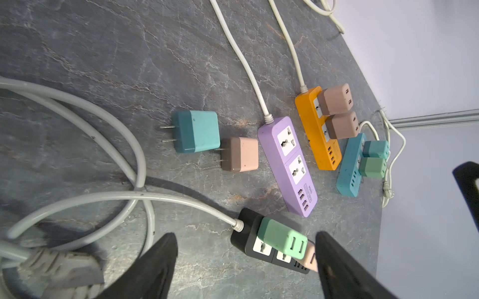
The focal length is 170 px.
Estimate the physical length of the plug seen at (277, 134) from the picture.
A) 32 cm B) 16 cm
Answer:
B
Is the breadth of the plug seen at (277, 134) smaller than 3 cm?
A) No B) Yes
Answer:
A
